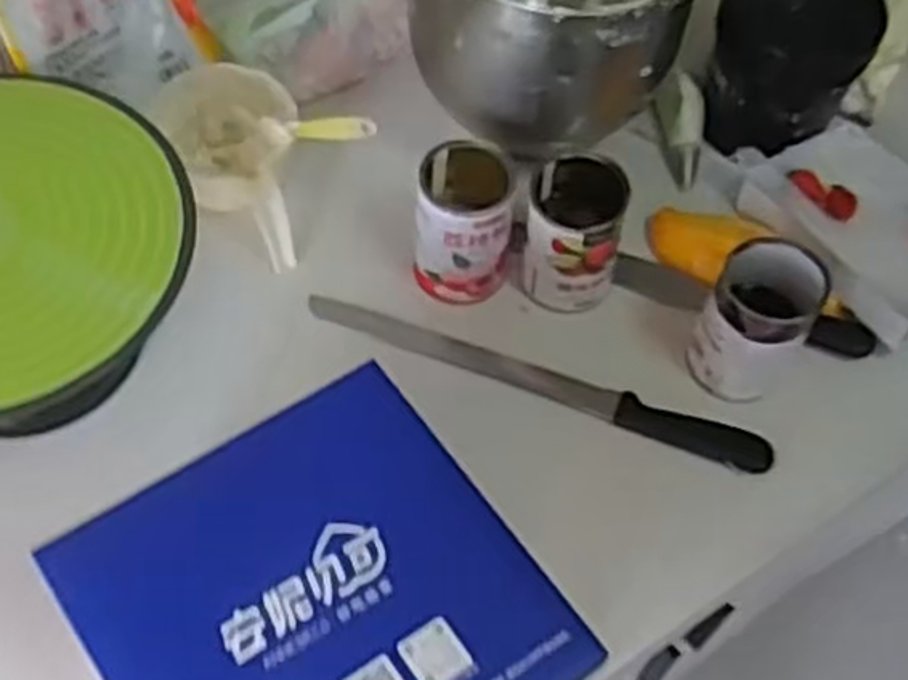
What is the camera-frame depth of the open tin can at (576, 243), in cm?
84.7
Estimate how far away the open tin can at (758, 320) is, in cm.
81.3
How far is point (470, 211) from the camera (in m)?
0.81
